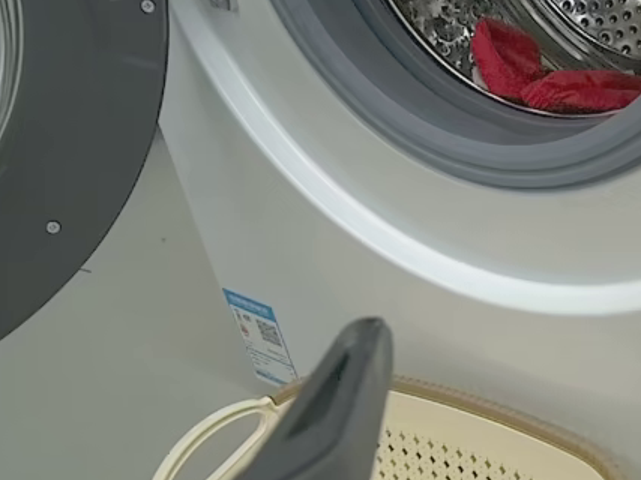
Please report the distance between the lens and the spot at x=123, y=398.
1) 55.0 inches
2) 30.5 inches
2
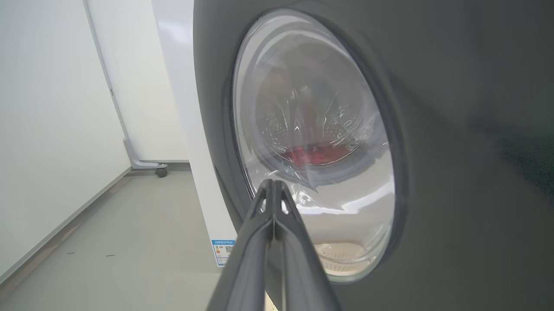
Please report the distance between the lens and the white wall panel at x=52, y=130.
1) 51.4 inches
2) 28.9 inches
2
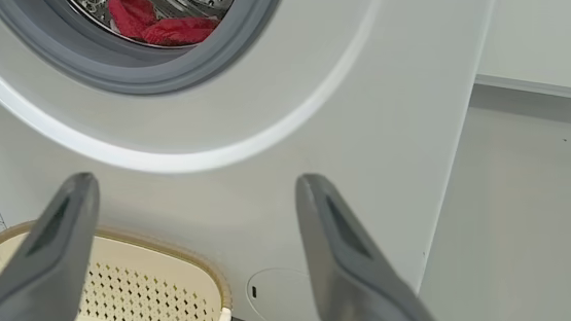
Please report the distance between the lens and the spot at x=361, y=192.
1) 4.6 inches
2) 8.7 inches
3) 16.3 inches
3
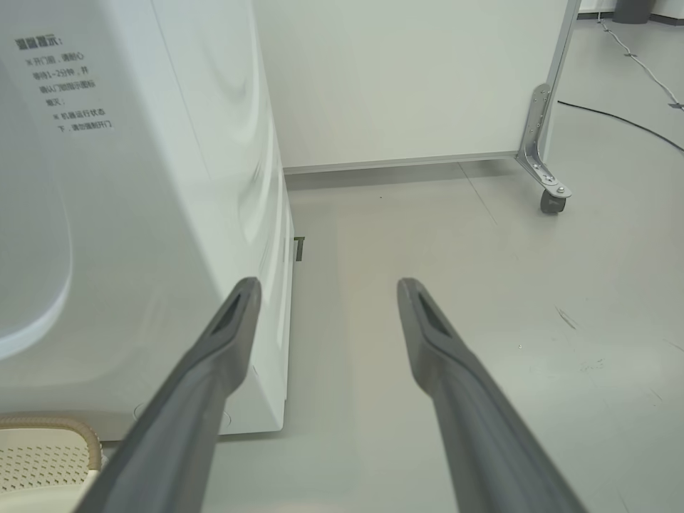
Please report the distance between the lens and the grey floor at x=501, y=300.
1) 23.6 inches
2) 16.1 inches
1
